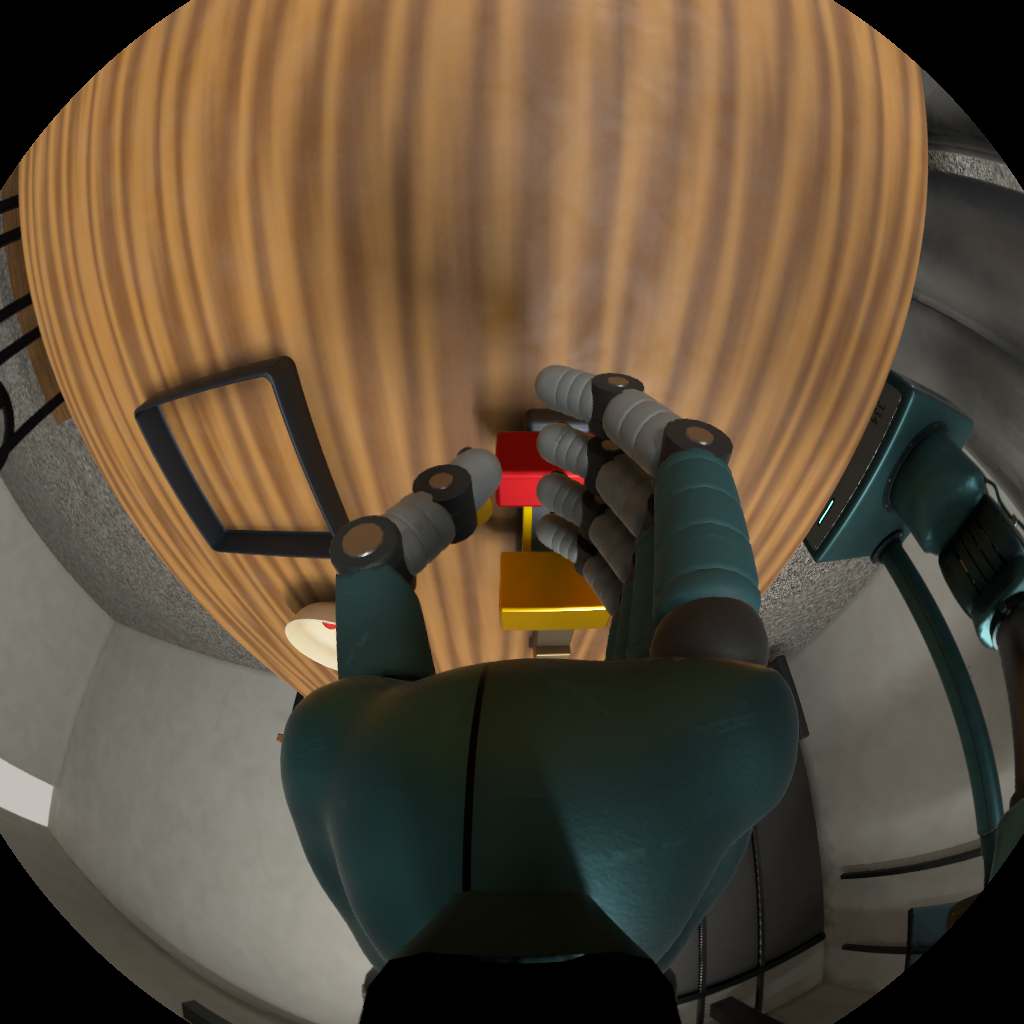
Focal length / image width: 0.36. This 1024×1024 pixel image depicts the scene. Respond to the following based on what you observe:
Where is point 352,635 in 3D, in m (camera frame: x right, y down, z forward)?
(-0.038, 0.029, 0.078)

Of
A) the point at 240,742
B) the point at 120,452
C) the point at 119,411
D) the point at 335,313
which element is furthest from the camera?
the point at 240,742

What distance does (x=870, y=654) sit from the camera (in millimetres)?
1818

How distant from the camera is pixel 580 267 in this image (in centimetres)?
19.1

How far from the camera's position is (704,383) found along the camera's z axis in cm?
24.1

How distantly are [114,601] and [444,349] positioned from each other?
5.84m

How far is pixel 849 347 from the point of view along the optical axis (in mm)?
198

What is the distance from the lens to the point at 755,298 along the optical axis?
0.19 m

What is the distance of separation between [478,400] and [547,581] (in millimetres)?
150

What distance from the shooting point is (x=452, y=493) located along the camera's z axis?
0.12 metres

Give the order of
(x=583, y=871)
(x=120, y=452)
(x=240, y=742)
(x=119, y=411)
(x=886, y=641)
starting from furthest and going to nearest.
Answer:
(x=240, y=742), (x=886, y=641), (x=120, y=452), (x=119, y=411), (x=583, y=871)

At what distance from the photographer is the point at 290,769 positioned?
0.04 metres

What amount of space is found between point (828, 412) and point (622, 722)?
0.38 meters

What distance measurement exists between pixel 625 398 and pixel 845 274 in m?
0.29

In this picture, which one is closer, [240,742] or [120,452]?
[120,452]

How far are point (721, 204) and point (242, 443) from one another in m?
0.43

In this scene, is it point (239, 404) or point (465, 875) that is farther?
point (239, 404)

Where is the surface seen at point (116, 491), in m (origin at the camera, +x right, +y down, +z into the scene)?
(-0.590, -0.031, 0.311)

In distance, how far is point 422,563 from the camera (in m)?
0.11

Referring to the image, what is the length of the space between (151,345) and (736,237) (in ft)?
1.60

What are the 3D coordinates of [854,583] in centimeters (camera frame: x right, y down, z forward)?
(277.9, 58.0, 198.7)

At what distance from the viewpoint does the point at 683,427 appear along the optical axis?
0.08 meters

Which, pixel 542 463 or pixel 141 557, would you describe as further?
pixel 141 557
